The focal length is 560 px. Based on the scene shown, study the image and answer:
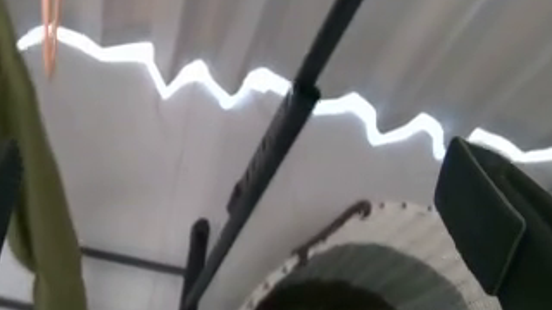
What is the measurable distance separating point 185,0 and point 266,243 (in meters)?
0.580

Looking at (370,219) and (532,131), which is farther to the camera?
(532,131)

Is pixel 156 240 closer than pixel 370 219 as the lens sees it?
No

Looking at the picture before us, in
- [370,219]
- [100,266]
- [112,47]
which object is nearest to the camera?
[370,219]

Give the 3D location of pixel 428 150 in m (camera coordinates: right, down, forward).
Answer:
(0.406, -0.011, 1.595)

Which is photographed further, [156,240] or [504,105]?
[504,105]

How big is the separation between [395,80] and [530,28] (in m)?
0.310

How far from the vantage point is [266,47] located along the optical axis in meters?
1.389

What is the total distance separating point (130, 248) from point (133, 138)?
28.3 centimetres

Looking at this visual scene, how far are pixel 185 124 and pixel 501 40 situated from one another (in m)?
0.741

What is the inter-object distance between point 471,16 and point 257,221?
2.097ft

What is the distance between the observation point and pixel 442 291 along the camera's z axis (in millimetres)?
1029

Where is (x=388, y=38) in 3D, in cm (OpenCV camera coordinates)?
(25.4, -26.9, 135.2)

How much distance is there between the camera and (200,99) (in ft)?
4.732

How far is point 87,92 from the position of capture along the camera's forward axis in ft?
4.401

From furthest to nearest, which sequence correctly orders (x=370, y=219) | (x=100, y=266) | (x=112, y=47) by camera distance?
(x=112, y=47)
(x=100, y=266)
(x=370, y=219)

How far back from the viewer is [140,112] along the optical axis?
53.68 inches

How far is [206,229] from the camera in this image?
123.8 centimetres

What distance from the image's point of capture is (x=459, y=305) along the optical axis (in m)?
1.012

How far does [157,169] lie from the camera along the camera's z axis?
4.272 ft

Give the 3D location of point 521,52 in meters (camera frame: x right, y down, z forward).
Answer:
(0.538, -0.228, 1.339)

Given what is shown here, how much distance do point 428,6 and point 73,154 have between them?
85.2cm

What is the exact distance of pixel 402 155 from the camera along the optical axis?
1.558m
